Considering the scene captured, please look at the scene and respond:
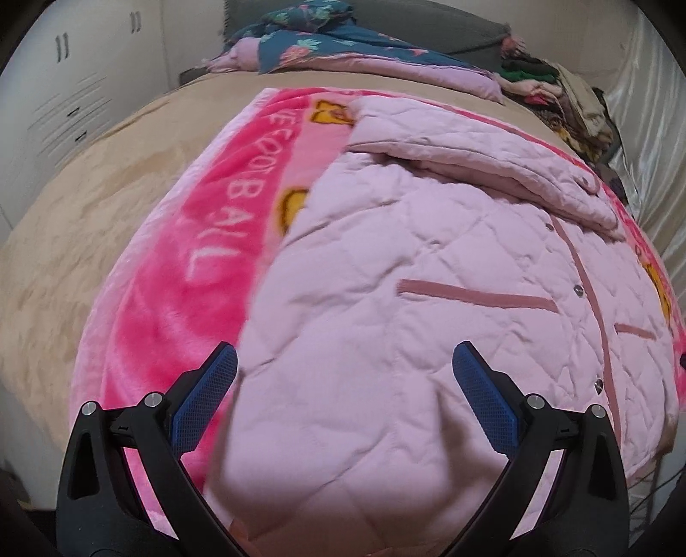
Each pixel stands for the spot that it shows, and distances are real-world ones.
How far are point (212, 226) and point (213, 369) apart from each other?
191 mm

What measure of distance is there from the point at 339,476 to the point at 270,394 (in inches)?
2.01

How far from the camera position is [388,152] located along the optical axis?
0.272 meters

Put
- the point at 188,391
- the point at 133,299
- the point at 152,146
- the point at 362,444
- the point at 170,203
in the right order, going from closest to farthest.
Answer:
the point at 188,391 → the point at 362,444 → the point at 133,299 → the point at 170,203 → the point at 152,146

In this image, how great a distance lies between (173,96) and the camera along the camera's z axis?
76.1 cm

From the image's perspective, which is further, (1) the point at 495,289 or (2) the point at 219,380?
(1) the point at 495,289

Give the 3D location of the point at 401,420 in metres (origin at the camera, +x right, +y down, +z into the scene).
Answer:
(0.031, 0.077, 0.120)

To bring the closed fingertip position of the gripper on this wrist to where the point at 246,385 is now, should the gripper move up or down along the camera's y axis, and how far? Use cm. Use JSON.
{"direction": "down", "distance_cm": 1.9}

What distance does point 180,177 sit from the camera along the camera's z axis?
1.049ft

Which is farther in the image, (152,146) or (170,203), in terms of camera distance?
(152,146)

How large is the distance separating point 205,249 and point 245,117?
1.238ft

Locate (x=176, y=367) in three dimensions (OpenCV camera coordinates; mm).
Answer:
(-115, 65, 147)

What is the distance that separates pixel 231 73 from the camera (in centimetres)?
102.1

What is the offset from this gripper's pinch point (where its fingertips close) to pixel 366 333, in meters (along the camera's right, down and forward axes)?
(0.013, -0.001, 0.014)

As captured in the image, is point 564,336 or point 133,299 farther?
point 133,299

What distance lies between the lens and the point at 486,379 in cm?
7.9

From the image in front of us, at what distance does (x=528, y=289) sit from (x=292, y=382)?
0.616 ft

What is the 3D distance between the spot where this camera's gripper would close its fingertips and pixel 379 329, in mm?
28

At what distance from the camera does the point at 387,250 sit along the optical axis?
187 mm

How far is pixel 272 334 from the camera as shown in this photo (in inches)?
5.25

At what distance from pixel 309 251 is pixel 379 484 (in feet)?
0.480

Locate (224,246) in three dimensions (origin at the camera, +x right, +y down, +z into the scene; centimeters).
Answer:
(-10.3, -2.3, 21.1)

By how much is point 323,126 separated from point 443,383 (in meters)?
0.424

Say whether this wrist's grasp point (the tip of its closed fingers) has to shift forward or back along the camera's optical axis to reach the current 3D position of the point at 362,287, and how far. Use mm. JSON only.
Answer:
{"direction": "forward", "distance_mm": 32}

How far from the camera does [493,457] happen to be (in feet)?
0.326

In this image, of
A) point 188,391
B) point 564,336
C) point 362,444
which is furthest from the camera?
point 564,336

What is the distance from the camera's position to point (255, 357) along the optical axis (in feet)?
0.411
